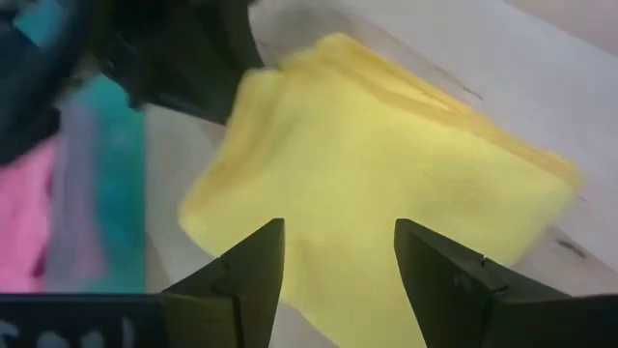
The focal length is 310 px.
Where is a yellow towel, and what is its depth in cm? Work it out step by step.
Location: (357, 151)
Opposite edges: (306, 315), (435, 88)
Size in the image = sqrt((435 - 306)^2 + (315 - 88)^2) = 261 px
True size: about 13.7 cm
Distance = focal length * true size / size in the image = 310 * 13.7 / 261 = 16.3 cm
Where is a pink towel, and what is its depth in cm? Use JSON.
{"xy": [26, 175], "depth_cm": 23.6}
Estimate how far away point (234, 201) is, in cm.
18.6
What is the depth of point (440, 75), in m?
0.170
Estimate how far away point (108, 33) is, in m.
0.117
